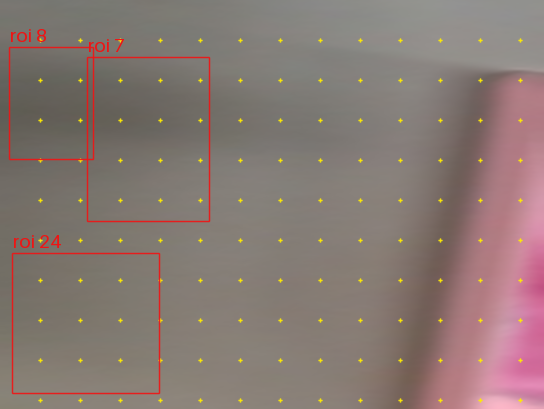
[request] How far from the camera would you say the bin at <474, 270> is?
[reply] 487 mm.
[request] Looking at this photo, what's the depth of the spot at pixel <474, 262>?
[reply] 489 mm.
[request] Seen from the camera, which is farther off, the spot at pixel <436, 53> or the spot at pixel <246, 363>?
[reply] The spot at pixel <246, 363>.
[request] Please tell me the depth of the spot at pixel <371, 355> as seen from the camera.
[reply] 545 mm.
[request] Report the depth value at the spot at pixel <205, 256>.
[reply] 504 mm.
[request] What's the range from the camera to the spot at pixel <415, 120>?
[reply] 481 mm.
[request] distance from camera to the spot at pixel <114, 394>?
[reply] 539 mm.
